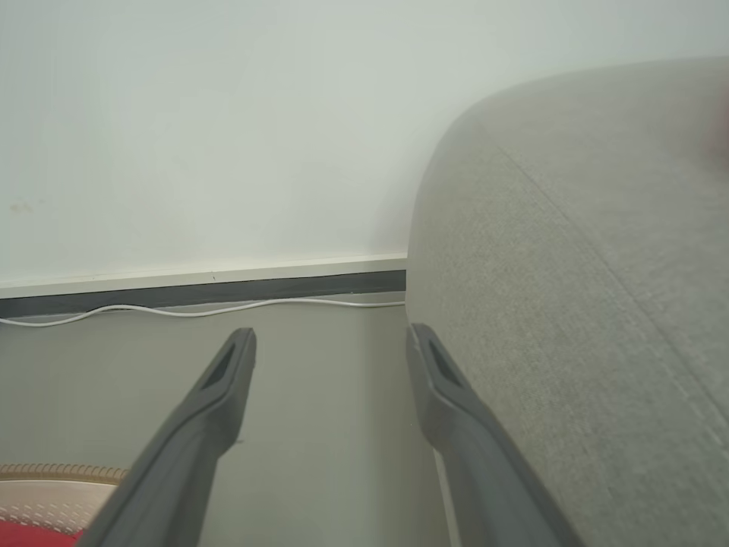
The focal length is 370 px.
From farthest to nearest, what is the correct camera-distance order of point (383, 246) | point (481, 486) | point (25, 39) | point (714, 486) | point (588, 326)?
point (383, 246), point (25, 39), point (588, 326), point (714, 486), point (481, 486)

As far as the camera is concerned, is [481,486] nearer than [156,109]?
Yes

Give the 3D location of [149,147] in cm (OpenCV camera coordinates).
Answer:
(-28.9, -17.1, 48.8)

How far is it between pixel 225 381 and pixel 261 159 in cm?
48.1

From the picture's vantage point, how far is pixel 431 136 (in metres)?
0.516

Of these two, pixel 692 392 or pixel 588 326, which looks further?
pixel 588 326

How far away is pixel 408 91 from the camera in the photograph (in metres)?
0.479

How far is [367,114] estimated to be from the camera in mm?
492

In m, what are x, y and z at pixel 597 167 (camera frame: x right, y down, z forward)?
(0.109, -0.049, 0.191)

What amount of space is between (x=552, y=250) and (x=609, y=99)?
0.131 meters

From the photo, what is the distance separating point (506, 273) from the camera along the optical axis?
0.196 metres

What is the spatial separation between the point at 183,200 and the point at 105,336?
0.939 ft

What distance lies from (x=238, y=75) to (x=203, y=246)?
0.265 metres

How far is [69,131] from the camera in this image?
464mm

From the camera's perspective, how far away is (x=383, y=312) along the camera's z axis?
0.629 meters

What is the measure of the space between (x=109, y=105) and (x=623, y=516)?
59.5 cm

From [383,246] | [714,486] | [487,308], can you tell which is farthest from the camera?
[383,246]

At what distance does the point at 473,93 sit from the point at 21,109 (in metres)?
0.569

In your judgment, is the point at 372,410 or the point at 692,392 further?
the point at 372,410

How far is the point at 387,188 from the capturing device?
1.834ft

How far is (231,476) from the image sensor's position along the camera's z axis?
0.409 metres

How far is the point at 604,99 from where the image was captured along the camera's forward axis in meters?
0.245

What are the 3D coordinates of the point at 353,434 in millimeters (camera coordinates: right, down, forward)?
(-15, 200, 453)
